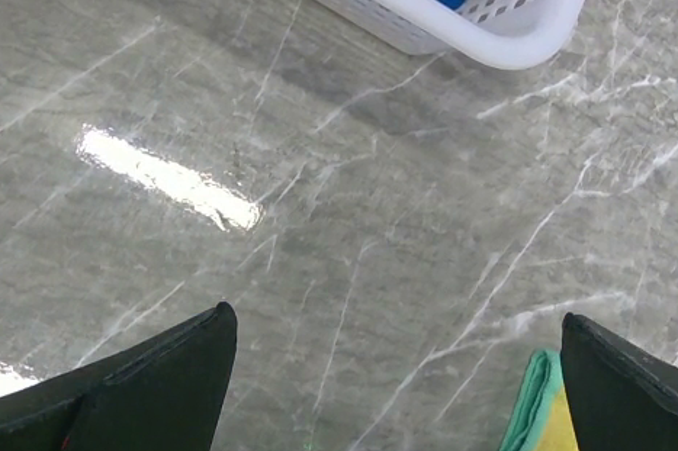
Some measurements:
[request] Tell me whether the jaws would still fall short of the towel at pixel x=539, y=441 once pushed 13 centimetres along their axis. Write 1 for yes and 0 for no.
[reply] 0
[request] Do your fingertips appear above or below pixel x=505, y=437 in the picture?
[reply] above
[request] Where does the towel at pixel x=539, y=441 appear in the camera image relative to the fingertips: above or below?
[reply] below
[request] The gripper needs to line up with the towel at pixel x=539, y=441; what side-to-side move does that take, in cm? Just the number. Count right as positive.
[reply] +8
